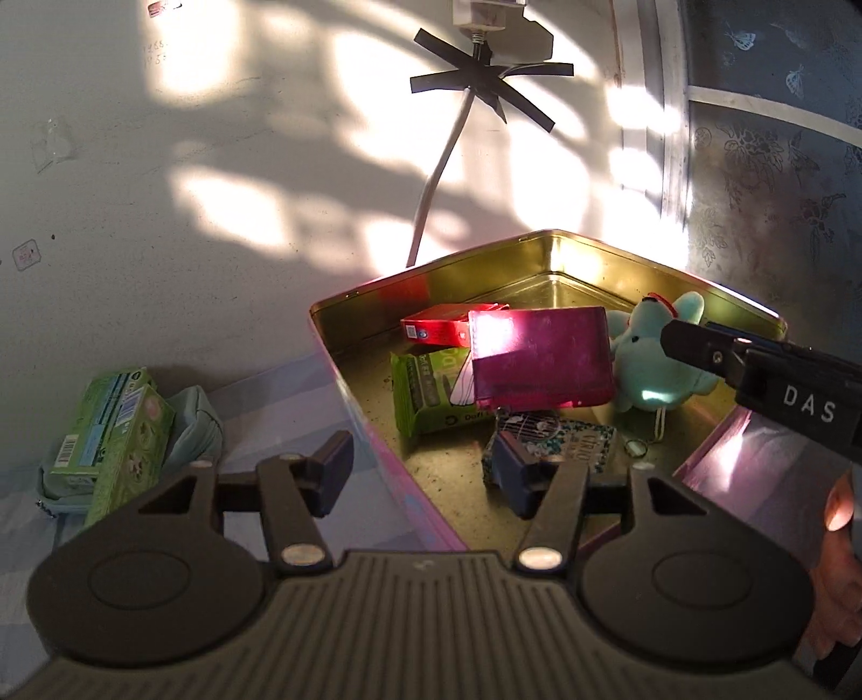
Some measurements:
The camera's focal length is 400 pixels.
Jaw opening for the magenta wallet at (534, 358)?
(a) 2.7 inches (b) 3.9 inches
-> (a) 2.7 inches
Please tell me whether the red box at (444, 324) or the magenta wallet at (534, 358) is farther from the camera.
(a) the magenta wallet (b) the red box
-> (b) the red box
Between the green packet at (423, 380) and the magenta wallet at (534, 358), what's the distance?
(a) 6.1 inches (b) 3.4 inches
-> (b) 3.4 inches
